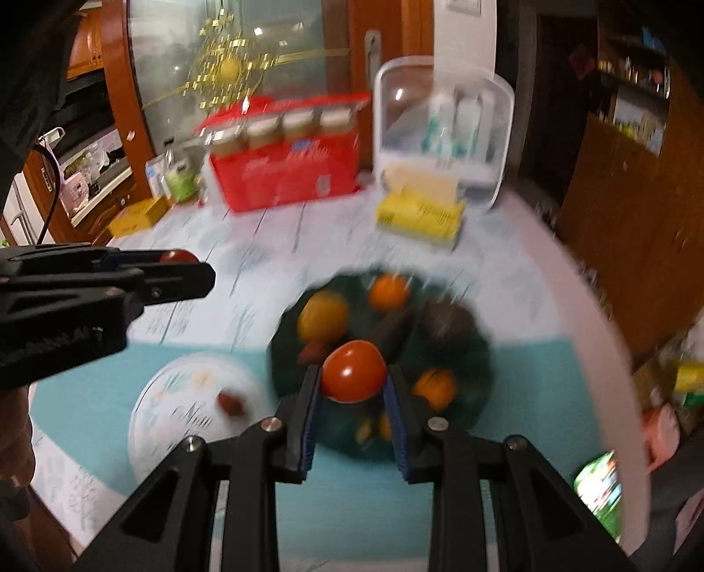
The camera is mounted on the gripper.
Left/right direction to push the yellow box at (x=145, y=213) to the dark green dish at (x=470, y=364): right.
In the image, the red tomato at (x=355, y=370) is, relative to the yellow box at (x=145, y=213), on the right.
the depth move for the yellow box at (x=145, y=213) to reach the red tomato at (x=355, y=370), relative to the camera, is closer
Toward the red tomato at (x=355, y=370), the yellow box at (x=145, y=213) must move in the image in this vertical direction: down.
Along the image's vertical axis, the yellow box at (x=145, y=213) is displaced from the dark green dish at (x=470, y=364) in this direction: up.
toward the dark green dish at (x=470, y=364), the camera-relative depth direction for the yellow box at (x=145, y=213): closer
